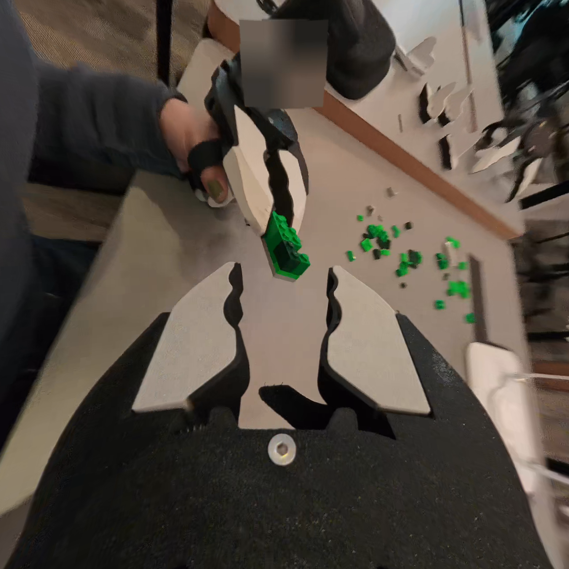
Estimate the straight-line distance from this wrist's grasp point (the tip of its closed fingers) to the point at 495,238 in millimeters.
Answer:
660

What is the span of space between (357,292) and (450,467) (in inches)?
2.47

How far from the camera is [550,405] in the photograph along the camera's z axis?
6.040ft

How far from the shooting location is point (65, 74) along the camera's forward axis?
0.192 meters

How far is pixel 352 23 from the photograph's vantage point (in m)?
0.157

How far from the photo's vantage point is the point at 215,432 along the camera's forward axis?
5.2 cm

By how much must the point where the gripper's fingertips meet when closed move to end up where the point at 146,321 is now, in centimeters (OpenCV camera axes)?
(-12.4, 4.2, 7.0)

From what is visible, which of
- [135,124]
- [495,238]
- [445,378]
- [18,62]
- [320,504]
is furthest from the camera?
[495,238]

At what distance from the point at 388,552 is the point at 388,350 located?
0.048 m

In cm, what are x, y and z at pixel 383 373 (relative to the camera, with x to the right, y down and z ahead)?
(2.9, 2.6, 6.9)

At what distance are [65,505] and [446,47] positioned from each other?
3.209 ft

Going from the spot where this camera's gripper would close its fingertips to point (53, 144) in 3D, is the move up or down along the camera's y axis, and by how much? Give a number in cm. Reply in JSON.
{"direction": "up", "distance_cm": 11.1}

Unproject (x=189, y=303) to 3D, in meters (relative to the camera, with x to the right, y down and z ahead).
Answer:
(-0.038, 0.008, 0.095)

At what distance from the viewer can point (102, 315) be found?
0.200 m

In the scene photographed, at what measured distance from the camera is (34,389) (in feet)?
0.568

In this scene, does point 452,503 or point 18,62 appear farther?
point 18,62

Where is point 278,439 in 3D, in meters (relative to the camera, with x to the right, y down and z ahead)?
(-0.001, 0.033, 0.051)

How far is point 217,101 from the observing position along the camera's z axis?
0.150m

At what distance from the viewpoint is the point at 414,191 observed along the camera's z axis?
0.452 meters

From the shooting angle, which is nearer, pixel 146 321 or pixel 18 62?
pixel 18 62

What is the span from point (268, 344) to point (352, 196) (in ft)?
0.864

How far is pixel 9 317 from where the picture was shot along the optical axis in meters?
0.171

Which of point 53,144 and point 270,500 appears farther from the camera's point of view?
point 53,144

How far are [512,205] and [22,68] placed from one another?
0.831m

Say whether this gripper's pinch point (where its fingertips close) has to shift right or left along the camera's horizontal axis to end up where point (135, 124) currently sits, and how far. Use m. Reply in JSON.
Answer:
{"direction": "left", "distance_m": 0.125}

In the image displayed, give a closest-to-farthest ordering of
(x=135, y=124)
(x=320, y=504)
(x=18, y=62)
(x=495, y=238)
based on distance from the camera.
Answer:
(x=320, y=504) → (x=18, y=62) → (x=135, y=124) → (x=495, y=238)

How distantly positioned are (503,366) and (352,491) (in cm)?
57.9
